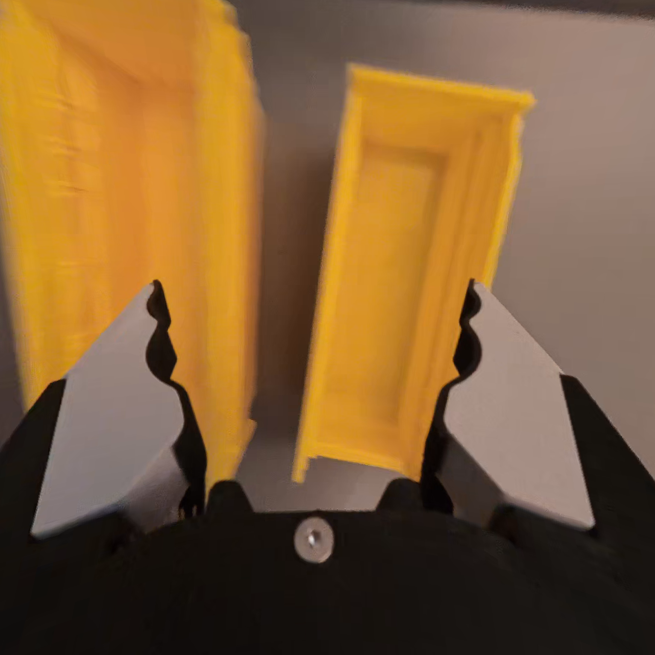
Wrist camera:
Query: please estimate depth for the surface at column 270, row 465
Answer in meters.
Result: Approximately 0.381 meters.
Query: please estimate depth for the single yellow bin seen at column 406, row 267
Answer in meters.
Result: Approximately 0.318 meters.
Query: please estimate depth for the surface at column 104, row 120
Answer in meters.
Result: Approximately 0.214 meters.
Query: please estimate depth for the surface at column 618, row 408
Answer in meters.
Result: Approximately 0.348 meters.
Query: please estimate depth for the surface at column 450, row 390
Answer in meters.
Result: Approximately 0.081 meters.
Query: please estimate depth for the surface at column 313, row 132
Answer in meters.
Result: Approximately 0.289 meters.
